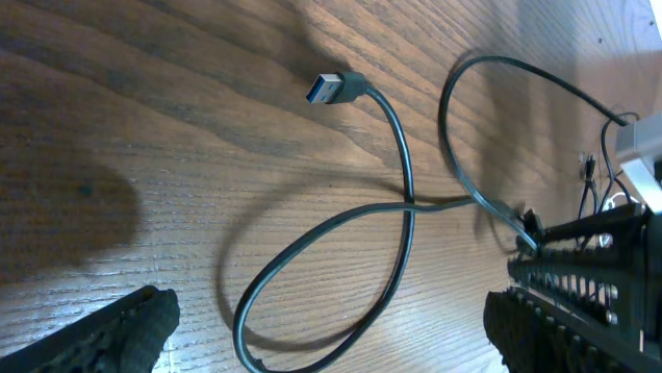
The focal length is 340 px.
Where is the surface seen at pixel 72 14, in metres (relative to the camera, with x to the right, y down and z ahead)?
(-0.072, -0.048, 0.094)

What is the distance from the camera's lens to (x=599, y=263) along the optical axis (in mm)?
192

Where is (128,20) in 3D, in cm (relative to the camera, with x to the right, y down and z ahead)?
(-6.2, -5.1, 10.2)

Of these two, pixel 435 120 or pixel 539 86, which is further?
pixel 539 86

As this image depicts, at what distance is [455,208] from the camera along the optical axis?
0.247 metres

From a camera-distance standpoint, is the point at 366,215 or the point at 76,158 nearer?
the point at 76,158

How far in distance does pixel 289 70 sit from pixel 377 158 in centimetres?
6.9

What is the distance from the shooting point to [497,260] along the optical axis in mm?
310

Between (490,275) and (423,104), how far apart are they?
0.617ft

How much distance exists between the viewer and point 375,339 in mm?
205

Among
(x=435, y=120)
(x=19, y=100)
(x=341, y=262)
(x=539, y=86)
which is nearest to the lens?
(x=19, y=100)

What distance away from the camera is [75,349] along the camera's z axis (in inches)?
2.41

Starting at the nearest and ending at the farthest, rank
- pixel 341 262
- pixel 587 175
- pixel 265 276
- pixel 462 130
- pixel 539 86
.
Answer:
pixel 265 276 → pixel 341 262 → pixel 462 130 → pixel 539 86 → pixel 587 175

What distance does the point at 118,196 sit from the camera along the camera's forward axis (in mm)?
107

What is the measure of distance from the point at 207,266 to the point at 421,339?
0.579ft

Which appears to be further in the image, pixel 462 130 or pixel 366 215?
pixel 462 130

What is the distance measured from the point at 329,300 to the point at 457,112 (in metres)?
0.151

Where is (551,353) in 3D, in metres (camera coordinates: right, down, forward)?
(0.044, 0.033, 0.067)

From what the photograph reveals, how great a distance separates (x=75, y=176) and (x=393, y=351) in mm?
202

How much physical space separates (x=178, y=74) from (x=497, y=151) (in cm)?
25.2

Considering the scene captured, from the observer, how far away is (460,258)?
0.262 metres

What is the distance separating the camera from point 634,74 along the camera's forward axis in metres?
0.605

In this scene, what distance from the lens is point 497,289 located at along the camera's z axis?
1.049ft
